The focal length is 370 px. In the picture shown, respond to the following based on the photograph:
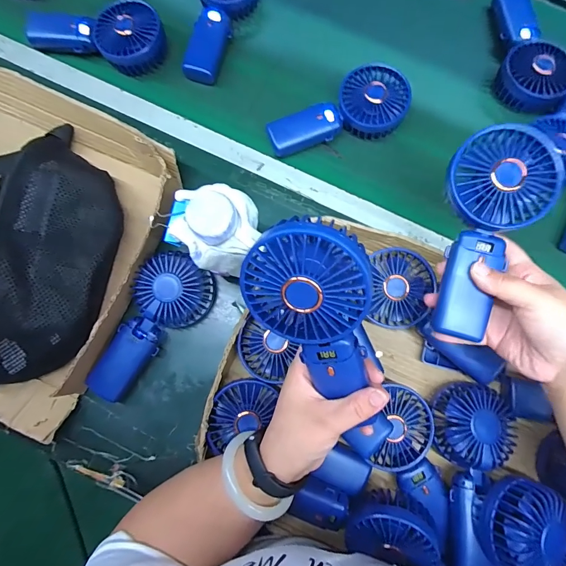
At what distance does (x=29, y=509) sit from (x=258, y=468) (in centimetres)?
86.8

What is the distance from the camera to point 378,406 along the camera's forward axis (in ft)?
0.92

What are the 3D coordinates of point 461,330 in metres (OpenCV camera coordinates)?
(0.156, 0.041, 0.326)

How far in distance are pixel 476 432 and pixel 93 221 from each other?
47.1 cm

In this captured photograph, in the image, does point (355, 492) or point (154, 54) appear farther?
point (154, 54)

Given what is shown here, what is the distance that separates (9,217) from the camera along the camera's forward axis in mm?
380

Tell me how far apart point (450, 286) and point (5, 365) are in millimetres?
454

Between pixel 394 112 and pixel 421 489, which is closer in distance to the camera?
pixel 421 489

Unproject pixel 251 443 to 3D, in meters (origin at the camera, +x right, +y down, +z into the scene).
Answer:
(-0.027, 0.136, 0.316)

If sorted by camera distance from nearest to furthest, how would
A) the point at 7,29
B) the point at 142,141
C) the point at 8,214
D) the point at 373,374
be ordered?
the point at 373,374 → the point at 8,214 → the point at 142,141 → the point at 7,29

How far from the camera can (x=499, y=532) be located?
340mm

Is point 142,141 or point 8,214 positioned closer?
point 8,214

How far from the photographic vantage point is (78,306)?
397 millimetres

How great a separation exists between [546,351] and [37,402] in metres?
0.50

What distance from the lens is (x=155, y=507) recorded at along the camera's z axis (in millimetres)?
356

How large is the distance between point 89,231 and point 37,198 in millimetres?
64

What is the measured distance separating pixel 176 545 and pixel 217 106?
52.5 cm

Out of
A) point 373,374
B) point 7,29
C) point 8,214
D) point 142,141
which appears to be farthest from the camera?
point 7,29

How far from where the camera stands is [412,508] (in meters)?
0.36

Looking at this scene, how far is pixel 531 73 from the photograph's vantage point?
470 millimetres

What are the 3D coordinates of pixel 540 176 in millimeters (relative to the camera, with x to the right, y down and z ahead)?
(218, -90, 317)

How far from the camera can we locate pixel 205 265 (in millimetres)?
331

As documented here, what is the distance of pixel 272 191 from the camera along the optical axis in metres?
0.47
